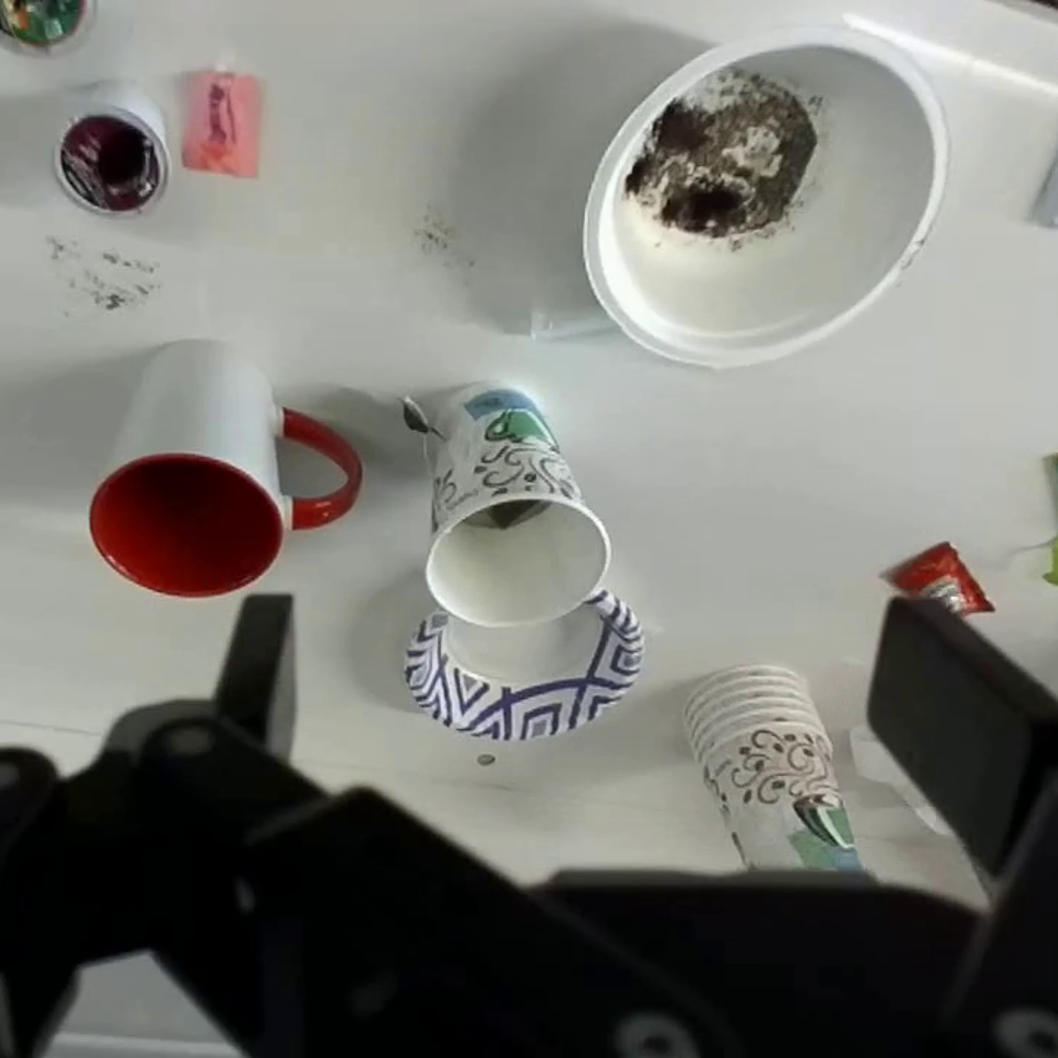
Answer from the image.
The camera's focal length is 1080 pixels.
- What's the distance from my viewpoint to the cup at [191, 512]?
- It's 55.1 centimetres away.
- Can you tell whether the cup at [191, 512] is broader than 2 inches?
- yes
